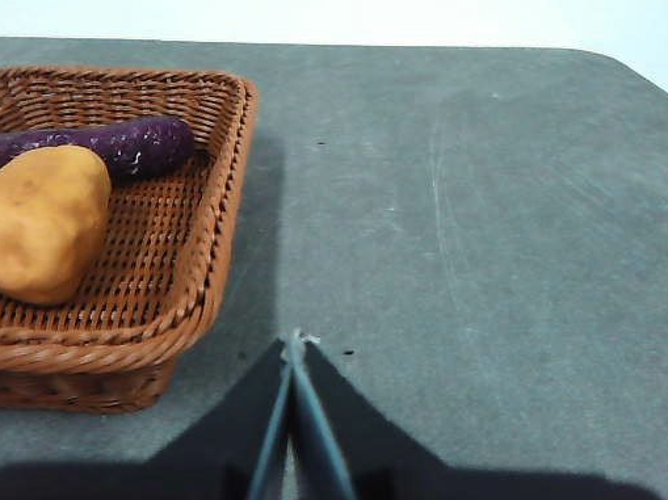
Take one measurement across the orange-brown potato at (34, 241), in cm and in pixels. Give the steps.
Physical span ≈ 8.2 cm
Edge pixels: (23, 301), (54, 147)
Span in pixels = √((54 - 23)² + (301 - 147)²) = 157 px
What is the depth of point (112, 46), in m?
0.687
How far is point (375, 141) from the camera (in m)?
0.502
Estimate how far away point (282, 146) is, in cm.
48.8
